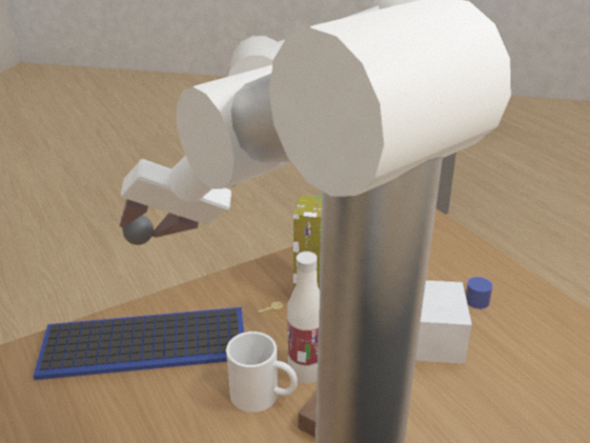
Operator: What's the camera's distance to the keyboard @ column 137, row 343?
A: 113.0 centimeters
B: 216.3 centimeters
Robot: A
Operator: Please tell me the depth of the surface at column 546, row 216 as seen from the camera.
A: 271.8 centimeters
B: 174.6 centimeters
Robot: A
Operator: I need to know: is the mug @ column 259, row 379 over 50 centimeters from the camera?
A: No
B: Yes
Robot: B
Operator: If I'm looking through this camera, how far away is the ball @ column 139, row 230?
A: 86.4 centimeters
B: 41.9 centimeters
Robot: A
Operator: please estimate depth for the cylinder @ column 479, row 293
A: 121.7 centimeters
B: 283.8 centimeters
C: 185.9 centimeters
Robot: A
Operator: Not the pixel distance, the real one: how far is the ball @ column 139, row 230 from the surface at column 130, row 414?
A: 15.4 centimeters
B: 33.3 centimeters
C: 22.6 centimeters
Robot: B
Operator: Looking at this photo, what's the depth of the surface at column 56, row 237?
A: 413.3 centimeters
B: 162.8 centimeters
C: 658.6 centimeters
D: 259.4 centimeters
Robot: D
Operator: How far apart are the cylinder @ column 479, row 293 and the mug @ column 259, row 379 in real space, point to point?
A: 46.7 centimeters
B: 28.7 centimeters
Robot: A
